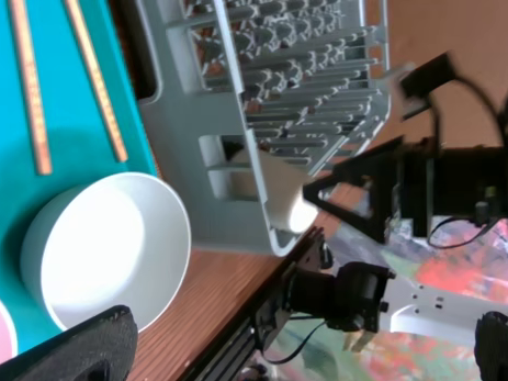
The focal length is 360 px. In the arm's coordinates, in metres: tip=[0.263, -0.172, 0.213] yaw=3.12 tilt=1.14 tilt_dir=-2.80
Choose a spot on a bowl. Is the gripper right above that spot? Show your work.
Bowl: at (106, 242)
Where the gripper would land: left of the image
Error right in the image ≈ 0.097 m
Error up in the image ≈ -0.027 m
Image right, in the arm's axes = (cos(yaw), sin(yaw)) = (cos(3.12), sin(3.12)) = (-1.000, 0.022)
Image up, in the arm's axes = (-sin(yaw), cos(yaw)) = (-0.022, -1.000)
Move = error right × image right + error up × image up = 0.097 × (-1.000, 0.022) + (-0.027) × (-0.022, -1.000) = (-0.096, 0.029) m
Goal = tip + move = (0.263, -0.172) + (-0.096, 0.029) = (0.167, -0.143) m
Distance to move = √((-0.096)² + 0.029²) = 0.100 m
Lined up (within 0.02 m)? 0.100 ≥ 0.02, so no
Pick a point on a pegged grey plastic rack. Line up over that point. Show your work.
Pegged grey plastic rack: at (260, 66)
Where the gripper would land: left of the image
Error right in the image ≈ 0.295 m
Error up in the image ≈ 0.147 m
Image right, in the arm's axes = (cos(yaw), sin(yaw)) = (cos(3.12), sin(3.12)) = (-1.000, 0.022)
Image up, in the arm's axes = (-sin(yaw), cos(yaw)) = (-0.022, -1.000)
Move = error right × image right + error up × image up = 0.295 × (-1.000, 0.022) + 0.147 × (-0.022, -1.000) = (-0.298, -0.141) m
Goal = tip + move = (0.263, -0.172) + (-0.298, -0.141) = (-0.035, -0.313) m
Distance to move = √((-0.298)² + (-0.141)²) = 0.330 m
Lined up to begin with (within 0.02 m)? 0.330 ≥ 0.02, so no
